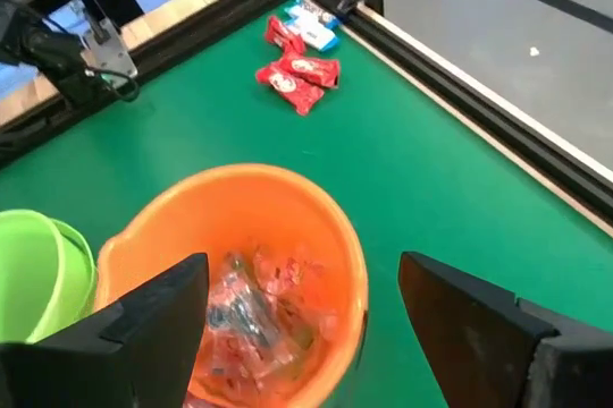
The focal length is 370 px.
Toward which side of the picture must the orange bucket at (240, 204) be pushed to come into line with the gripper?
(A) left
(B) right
(B)
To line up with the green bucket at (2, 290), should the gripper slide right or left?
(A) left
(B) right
(A)
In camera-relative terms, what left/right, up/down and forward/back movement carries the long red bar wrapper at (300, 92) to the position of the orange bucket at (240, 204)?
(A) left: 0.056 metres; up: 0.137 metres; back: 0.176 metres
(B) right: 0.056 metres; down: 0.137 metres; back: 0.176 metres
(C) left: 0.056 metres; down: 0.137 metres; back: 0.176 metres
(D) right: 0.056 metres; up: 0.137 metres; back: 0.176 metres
(C)
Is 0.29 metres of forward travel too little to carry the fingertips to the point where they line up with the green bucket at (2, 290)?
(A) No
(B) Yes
(A)
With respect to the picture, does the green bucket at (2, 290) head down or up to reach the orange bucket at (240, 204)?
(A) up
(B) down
(A)
